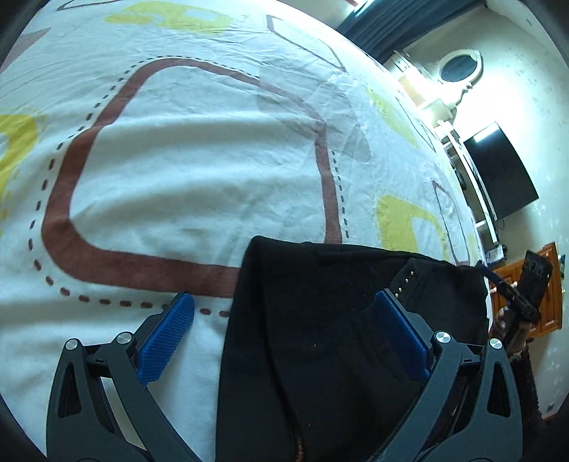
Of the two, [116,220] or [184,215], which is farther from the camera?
[184,215]

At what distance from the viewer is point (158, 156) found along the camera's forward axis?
11.4 cm

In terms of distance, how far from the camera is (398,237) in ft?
0.74

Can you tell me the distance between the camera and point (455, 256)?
0.36 meters

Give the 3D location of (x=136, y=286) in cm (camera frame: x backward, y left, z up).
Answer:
(-8.6, 7.1, -2.7)

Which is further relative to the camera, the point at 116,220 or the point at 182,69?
the point at 182,69

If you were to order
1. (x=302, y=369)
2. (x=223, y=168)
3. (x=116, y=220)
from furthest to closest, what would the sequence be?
(x=223, y=168) > (x=302, y=369) > (x=116, y=220)

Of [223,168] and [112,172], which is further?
[223,168]

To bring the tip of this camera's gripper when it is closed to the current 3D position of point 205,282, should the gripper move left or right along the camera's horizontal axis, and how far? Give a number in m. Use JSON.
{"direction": "left", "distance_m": 0.041}

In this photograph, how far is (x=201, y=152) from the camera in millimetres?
132

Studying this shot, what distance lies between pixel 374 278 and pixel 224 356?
0.13 meters

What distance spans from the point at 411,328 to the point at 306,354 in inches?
2.64

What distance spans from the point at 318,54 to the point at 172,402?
1.919 feet

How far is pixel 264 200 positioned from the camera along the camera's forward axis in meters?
0.14

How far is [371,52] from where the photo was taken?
1985mm

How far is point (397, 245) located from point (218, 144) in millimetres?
203

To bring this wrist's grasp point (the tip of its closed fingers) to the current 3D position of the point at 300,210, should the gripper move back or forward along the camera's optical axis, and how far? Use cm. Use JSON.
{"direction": "forward", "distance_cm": 2.8}

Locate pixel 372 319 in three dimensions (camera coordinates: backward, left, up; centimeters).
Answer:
(-14.9, -6.8, -6.9)

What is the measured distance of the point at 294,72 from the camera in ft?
0.85

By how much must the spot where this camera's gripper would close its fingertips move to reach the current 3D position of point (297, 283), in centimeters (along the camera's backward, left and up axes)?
(0.3, -0.8, 0.3)

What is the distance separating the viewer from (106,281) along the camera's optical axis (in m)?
0.08

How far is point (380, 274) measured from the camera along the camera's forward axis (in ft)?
0.56

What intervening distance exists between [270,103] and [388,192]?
0.578 feet

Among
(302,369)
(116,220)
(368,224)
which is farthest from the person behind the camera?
(368,224)

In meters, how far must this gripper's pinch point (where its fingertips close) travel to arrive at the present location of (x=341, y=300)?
0.04

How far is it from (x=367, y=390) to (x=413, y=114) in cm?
99.9

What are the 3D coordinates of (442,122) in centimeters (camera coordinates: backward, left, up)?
(-161.3, -162.7, 110.2)
